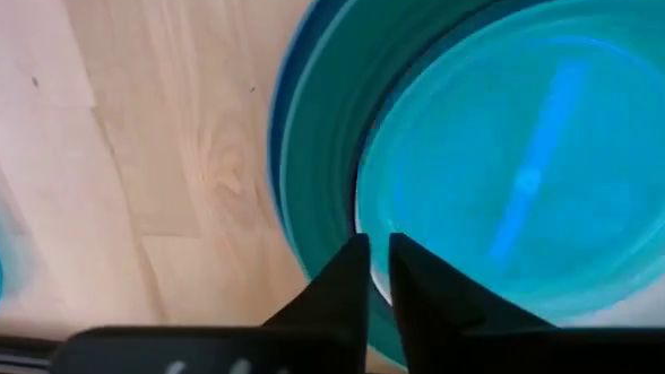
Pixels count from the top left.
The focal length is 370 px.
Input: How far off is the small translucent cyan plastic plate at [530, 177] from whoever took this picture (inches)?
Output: I'd estimate 6.7 inches.
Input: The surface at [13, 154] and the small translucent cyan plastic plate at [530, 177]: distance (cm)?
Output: Straight line: 32.1 centimeters.
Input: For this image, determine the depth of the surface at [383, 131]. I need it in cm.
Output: Approximately 16.3 centimeters.
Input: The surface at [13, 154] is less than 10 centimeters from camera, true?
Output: No
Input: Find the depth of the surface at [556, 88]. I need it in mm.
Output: 149 millimeters.
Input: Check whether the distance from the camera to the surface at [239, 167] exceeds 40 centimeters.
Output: No
